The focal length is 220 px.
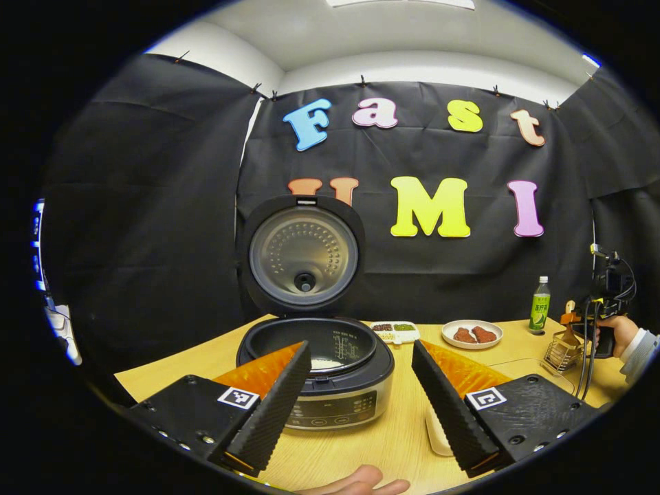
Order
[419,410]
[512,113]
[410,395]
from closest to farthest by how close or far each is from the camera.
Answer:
[419,410] < [410,395] < [512,113]

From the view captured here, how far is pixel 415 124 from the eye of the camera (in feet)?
2.824

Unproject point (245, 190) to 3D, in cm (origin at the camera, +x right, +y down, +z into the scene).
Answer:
(-43.1, -31.6, 101.0)

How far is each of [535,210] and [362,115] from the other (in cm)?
100.7

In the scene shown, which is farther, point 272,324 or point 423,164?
point 423,164

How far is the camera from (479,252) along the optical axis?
78.1 cm

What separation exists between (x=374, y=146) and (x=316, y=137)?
0.301 m

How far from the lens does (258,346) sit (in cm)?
30.2

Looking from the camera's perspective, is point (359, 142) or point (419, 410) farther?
point (359, 142)

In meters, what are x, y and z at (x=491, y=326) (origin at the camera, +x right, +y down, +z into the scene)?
(0.522, 0.302, 0.533)

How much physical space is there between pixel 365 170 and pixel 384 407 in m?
0.980

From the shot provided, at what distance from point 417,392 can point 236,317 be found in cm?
91.8

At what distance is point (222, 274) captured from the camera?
3.068 ft

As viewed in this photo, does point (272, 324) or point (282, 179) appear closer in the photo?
point (272, 324)

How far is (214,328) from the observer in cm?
86.2

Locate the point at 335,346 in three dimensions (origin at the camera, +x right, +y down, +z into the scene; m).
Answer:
(0.003, 0.220, 0.389)

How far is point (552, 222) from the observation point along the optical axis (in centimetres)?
61.7

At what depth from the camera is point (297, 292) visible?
0.409m

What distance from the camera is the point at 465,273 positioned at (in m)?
0.798

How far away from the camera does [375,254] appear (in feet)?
2.991

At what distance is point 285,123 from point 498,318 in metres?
1.563

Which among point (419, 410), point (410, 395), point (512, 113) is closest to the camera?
point (419, 410)

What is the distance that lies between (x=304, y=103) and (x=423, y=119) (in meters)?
0.667
